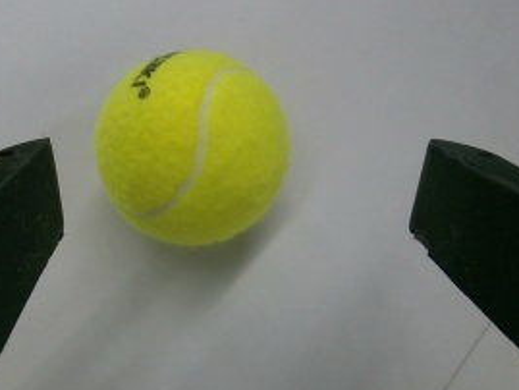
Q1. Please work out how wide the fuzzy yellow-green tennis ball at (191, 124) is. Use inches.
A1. 2.4 inches

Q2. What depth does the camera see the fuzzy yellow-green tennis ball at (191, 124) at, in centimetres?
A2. 11.5 centimetres

